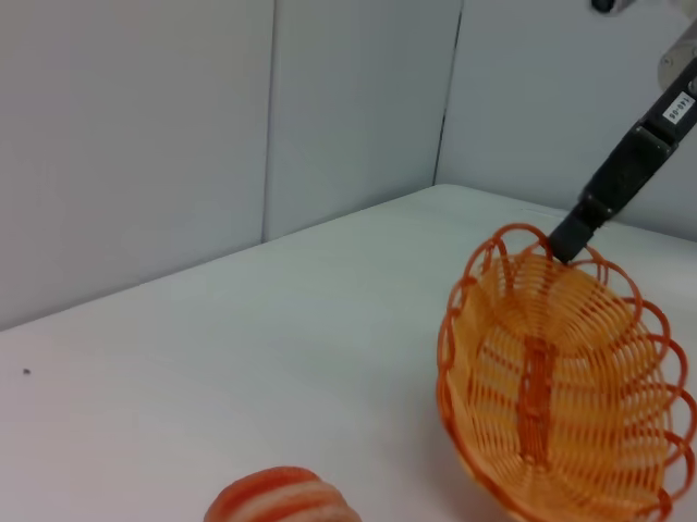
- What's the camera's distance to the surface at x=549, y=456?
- 35.4 centimetres
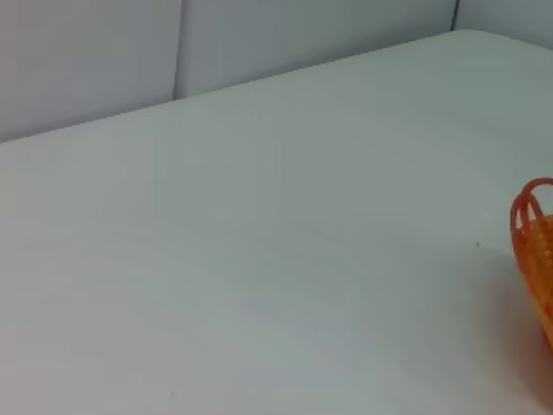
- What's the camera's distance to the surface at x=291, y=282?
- 43.7 centimetres
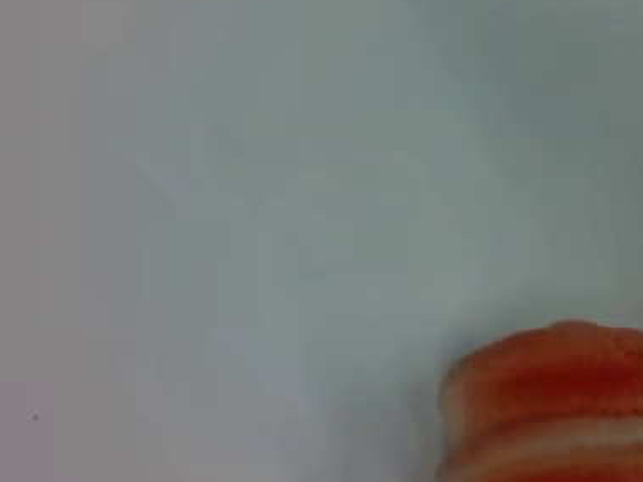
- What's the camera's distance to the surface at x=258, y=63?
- 25.3 centimetres
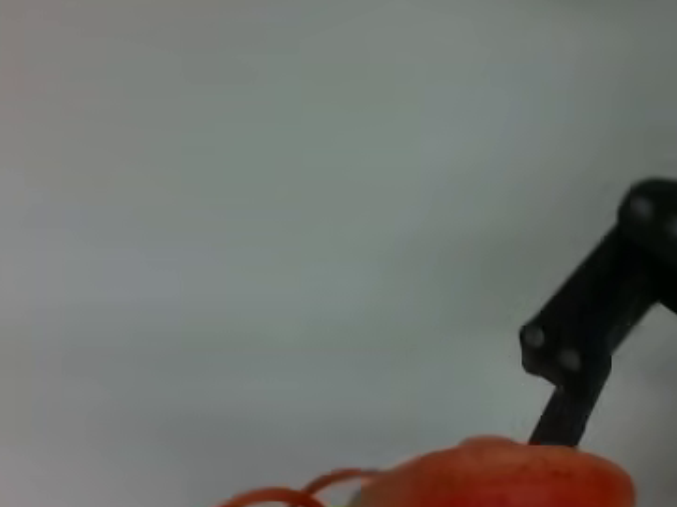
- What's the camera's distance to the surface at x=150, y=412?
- 37.1 centimetres
